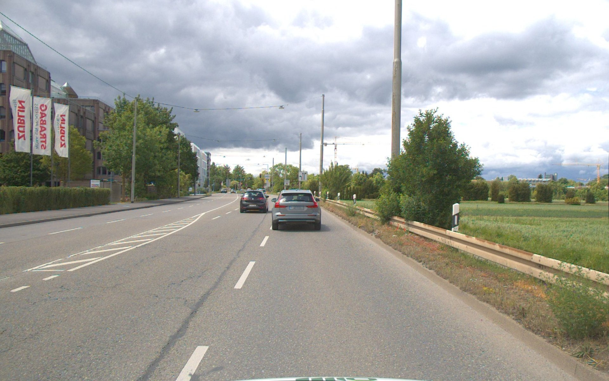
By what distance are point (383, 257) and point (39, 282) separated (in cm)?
697

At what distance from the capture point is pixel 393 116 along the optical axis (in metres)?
17.5

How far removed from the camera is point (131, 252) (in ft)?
40.1

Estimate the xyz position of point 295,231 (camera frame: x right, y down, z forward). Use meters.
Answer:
(-0.52, 1.54, 18.58)

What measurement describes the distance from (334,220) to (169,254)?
14.3m

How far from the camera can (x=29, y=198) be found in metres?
30.8

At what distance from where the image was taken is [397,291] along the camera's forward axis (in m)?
7.96

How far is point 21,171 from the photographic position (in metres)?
63.6

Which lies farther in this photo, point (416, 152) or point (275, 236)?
point (275, 236)

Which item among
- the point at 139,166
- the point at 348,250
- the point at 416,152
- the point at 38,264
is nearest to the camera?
the point at 38,264

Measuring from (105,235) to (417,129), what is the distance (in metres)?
10.8

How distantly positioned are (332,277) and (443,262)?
2.13 meters

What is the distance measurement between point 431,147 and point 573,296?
8976mm

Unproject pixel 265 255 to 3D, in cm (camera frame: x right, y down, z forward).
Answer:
(-102, 151, 1190)

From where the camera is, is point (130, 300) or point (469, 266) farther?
point (469, 266)

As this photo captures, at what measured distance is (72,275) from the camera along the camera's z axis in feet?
29.7

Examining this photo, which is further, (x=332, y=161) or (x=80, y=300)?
(x=332, y=161)

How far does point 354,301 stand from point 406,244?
17.1ft

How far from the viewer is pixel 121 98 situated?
73.3 metres

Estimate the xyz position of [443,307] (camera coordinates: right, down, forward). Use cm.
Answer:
(178, 151, 678)

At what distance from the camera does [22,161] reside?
211 feet

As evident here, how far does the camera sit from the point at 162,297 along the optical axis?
7.33m

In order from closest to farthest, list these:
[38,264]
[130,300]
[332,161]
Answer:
[130,300] < [38,264] < [332,161]
